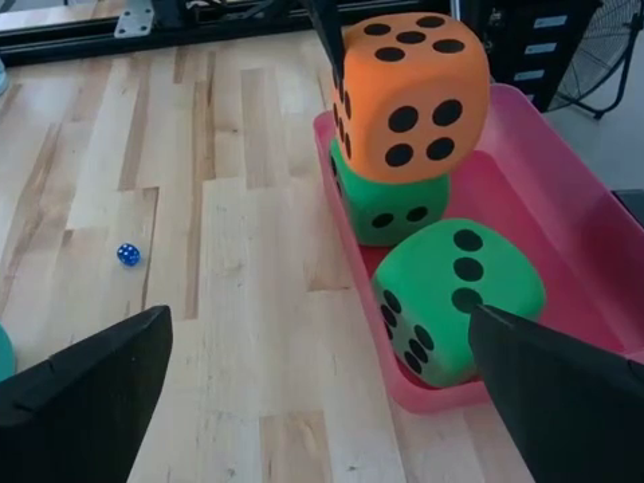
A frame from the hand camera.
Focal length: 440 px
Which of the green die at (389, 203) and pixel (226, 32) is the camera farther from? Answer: pixel (226, 32)
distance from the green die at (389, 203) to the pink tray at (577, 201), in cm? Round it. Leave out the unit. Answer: 15
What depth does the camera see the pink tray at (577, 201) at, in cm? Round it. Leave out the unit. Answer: 35
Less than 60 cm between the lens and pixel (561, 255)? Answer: Yes.
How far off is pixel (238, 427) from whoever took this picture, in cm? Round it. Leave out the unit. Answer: 28
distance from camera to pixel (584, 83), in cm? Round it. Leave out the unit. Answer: 185
